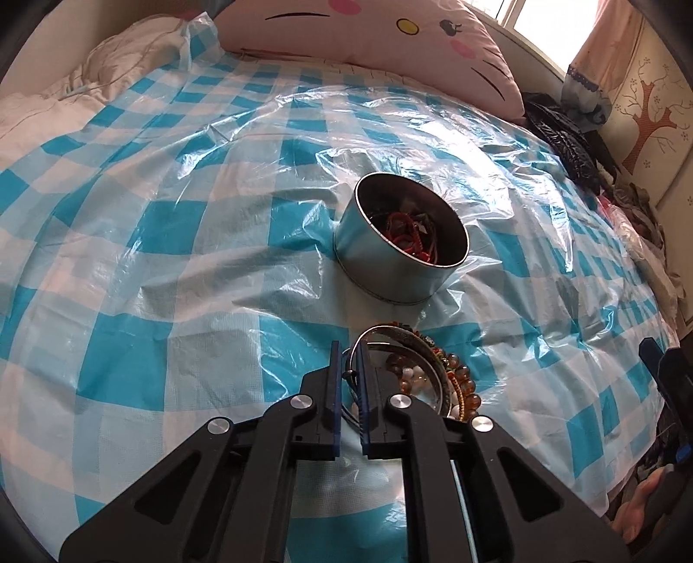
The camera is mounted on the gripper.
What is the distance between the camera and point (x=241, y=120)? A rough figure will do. around 0.29 meters
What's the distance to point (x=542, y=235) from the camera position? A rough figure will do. around 0.27 meters
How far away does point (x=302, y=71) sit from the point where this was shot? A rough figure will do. around 0.53 meters
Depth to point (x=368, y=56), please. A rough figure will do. around 0.58 meters
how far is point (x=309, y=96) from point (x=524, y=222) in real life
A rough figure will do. around 0.43 meters
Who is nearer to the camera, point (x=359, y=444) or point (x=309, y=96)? point (x=359, y=444)
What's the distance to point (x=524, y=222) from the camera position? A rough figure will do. around 0.28 meters
